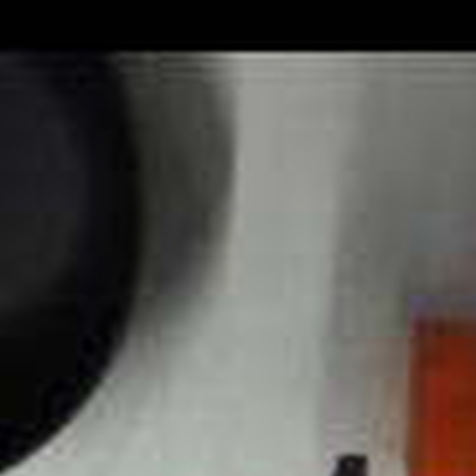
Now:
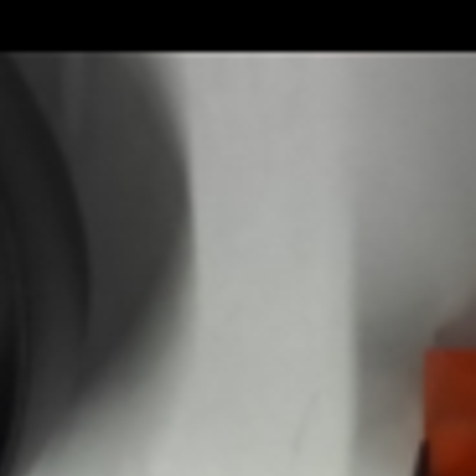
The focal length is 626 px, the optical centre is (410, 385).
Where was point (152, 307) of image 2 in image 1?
[191, 258]
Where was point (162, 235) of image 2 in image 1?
[206, 199]
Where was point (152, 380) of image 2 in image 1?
[185, 318]
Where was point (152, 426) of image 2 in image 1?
[180, 358]
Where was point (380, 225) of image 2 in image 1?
[384, 205]
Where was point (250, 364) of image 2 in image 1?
[269, 310]
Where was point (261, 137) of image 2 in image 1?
[295, 127]
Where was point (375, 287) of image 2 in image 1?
[376, 254]
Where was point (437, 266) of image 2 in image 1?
[426, 241]
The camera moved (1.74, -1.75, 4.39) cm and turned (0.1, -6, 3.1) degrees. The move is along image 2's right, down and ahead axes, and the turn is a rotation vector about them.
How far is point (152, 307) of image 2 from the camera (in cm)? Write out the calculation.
Match in image 1: (191, 258)
Lens distortion: small
With the camera's turn undone = (191, 258) rotated by (-0.1, 6, -3.1) degrees = (256, 273)
Disparity in x = 256 - 152 = 104 px
Pixels from centre = 256 - 410 = -154 px
Depth = (focal length × move right - pixels from centre × move ahead) / disparity = (626 × 1.74 - (-154) × 4.39) / 104 = (1089.24 - (-676.06)) / 104 = 1765.3 / 104 = 17.0 cm
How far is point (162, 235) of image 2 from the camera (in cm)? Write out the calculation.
Match in image 1: (206, 199)
Lens distortion: small
With the camera's turn undone = (206, 199) rotated by (-0.1, 6, -3.1) degrees = (267, 215)
Disparity in x = 267 - 162 = 105 px
Pixels from centre = 267 - 410 = -143 px
Depth = (focal length × move right - pixels from centre × move ahead) / disparity = (626 × 1.74 - (-143) × 4.39) / 105 = (1089.24 - (-627.77)) / 105 = 1717.01 / 105 = 16.4 cm
